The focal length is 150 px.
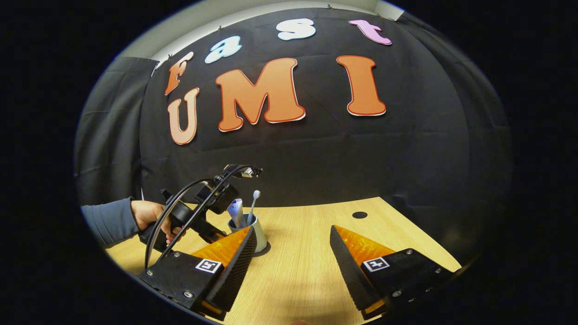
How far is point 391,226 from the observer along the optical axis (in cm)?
31.8

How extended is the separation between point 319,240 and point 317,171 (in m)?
0.286

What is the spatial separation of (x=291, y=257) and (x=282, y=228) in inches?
5.98

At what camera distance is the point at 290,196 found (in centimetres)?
59.3

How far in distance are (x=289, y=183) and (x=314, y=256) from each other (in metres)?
0.343

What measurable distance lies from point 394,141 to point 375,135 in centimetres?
8.5

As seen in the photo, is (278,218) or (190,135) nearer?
(278,218)

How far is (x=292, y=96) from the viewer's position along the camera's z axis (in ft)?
1.576

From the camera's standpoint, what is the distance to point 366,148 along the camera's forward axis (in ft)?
1.580

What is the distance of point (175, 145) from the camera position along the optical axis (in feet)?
2.151

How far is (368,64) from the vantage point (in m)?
0.381

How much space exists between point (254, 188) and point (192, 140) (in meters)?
0.415

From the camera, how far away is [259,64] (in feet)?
1.560

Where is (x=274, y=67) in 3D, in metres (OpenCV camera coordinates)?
(-0.059, -0.420, 0.464)

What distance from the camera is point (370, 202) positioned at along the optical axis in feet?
1.652

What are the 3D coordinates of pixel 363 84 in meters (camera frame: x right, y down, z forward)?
(0.263, -0.315, 0.413)

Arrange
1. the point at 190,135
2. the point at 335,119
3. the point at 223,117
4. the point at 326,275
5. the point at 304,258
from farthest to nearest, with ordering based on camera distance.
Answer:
1. the point at 190,135
2. the point at 223,117
3. the point at 335,119
4. the point at 304,258
5. the point at 326,275

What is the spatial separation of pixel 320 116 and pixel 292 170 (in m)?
0.245

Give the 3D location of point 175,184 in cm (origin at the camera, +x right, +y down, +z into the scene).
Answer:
(-70.9, 15.1, 71.9)

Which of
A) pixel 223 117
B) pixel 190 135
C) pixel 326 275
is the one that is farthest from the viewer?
pixel 190 135

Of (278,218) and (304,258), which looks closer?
(304,258)

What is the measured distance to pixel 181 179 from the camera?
2.284ft

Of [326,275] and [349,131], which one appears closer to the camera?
[326,275]
